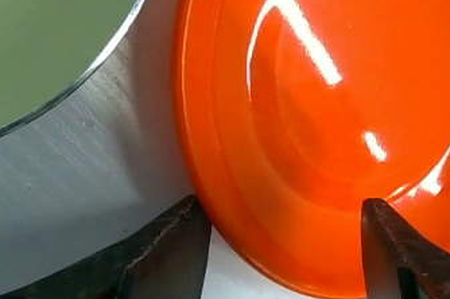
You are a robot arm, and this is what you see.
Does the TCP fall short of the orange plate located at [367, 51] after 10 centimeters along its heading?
no
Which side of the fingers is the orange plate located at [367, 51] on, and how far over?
It's 2.6 centimeters right.
